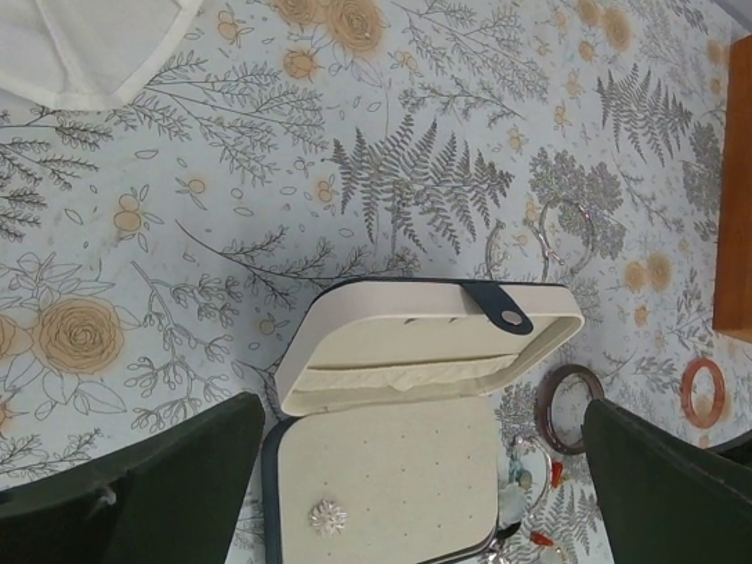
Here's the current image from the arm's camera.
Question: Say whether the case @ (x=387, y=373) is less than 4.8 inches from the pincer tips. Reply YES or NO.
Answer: NO

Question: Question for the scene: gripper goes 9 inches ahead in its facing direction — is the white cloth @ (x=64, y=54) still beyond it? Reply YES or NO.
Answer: NO

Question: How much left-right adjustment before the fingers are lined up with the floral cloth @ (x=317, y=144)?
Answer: 3 inches left

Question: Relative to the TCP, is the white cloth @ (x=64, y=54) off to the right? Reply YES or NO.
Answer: NO

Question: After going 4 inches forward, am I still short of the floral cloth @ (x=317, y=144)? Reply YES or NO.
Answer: YES

